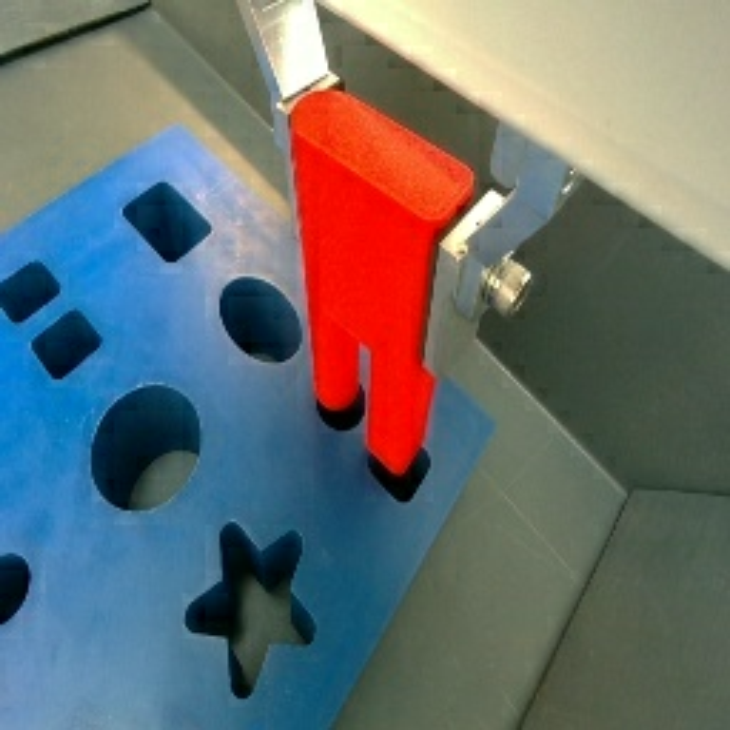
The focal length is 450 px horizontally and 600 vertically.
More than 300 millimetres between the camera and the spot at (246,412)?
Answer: no
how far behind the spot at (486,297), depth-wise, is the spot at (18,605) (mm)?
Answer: 71
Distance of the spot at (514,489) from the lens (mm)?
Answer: 248
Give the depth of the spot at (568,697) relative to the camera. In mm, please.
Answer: 191
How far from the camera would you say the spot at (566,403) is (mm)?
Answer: 264
